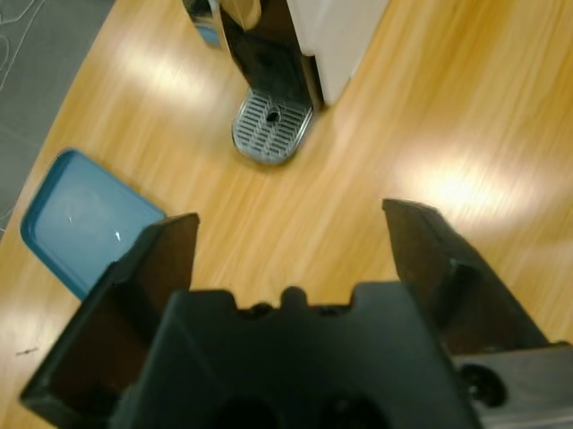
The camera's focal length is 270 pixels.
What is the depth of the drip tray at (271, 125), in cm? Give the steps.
True size ≈ 8.7 cm
Opposite edges: (234, 119), (303, 137)
Size in pixels = √((303 - 234)² + (137 - 119)²) = 71 px
Distance = focal length · true size / size in pixels = 270 · 8.7 / 71 = 33.1 cm
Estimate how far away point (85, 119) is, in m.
0.407
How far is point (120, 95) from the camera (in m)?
0.395
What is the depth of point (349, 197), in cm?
30.2
